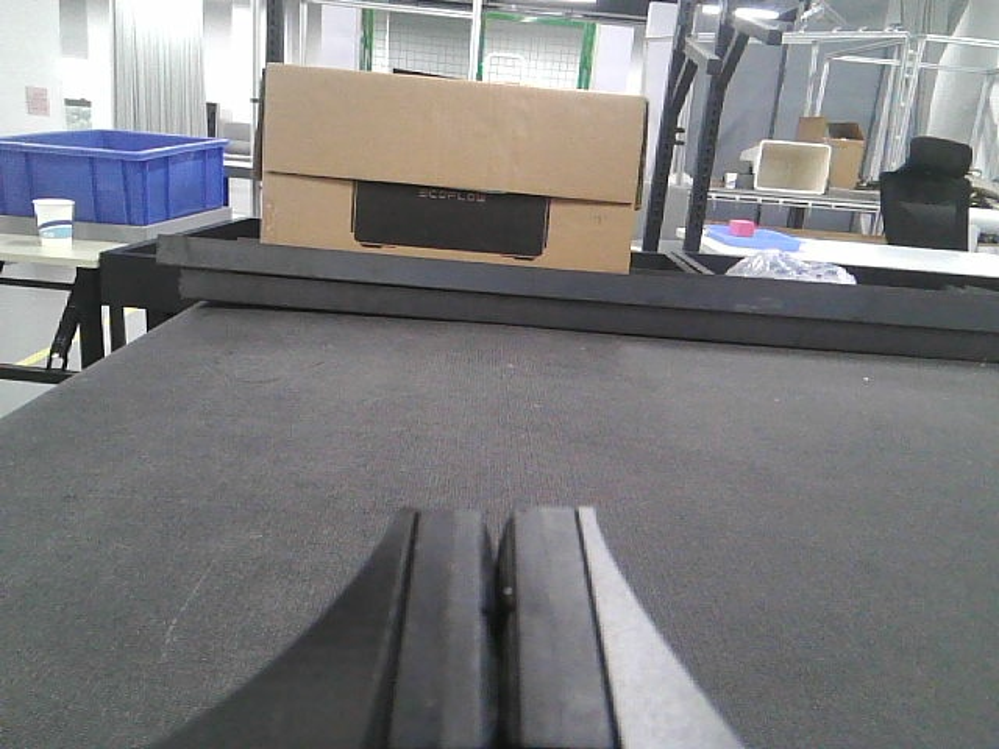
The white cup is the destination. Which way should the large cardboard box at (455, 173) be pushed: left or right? left
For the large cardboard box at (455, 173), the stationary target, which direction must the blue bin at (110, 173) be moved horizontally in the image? right
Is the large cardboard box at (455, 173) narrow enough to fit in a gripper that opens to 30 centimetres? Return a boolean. true
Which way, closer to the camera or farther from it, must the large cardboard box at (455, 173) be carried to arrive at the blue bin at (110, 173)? farther
